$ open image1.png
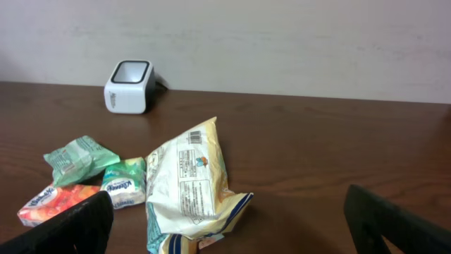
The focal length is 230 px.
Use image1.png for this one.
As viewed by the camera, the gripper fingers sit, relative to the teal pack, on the right.
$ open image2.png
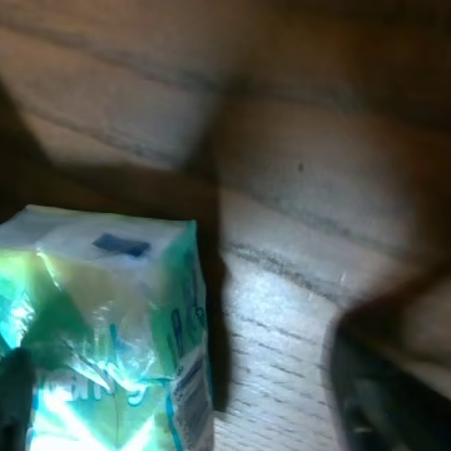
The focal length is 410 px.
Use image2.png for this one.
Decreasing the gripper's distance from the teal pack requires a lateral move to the left.
